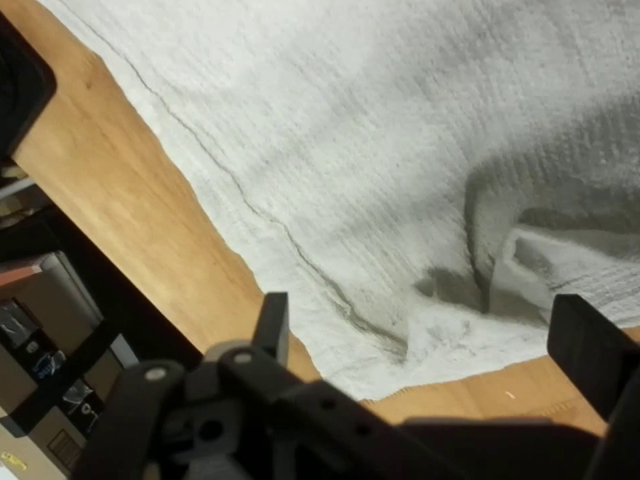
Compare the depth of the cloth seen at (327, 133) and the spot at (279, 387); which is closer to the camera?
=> spot at (279, 387)
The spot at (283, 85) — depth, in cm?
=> 24
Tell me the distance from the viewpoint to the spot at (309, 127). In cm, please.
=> 25
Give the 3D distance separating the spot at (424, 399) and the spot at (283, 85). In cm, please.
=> 21
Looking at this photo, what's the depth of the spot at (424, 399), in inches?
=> 13
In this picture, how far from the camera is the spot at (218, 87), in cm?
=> 26
